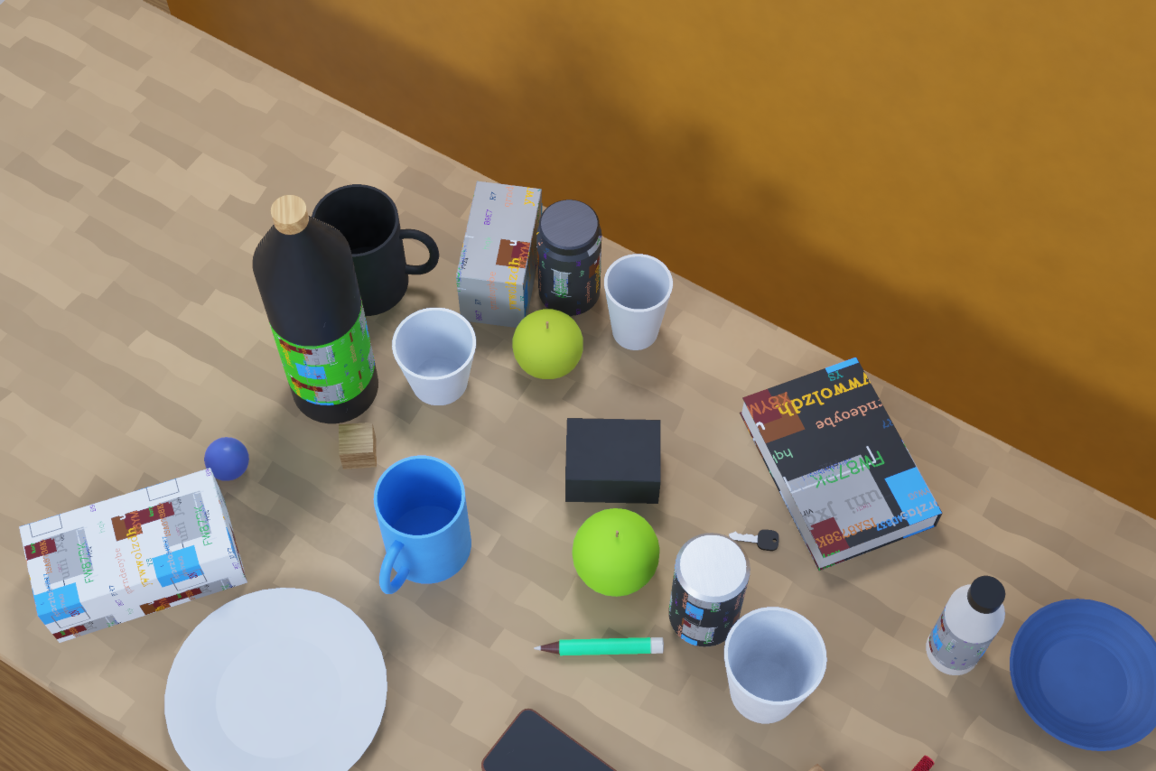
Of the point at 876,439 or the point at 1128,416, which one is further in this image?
the point at 1128,416

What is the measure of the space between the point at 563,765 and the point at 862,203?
0.668 meters

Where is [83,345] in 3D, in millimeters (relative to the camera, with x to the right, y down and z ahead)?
(-508, -41, 1678)

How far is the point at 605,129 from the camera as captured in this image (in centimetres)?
187.6

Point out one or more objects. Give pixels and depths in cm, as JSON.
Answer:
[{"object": "block", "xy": [357, 445], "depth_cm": 158.7}]

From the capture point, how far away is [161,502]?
151.5 centimetres

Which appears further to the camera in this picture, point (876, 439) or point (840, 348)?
point (840, 348)

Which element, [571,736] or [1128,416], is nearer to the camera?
[571,736]

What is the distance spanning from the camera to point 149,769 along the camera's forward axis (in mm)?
2373

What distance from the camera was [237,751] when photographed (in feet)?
4.823

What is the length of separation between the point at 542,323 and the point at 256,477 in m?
0.320

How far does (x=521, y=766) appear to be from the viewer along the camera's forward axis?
1.462m

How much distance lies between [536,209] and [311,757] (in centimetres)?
58.1

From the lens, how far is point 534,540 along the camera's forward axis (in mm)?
1576

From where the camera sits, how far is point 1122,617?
1.516m

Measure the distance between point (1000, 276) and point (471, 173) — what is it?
573mm

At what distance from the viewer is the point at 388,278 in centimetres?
165.4

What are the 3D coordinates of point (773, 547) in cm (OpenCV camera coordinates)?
(18.8, 15.6, 157.0)
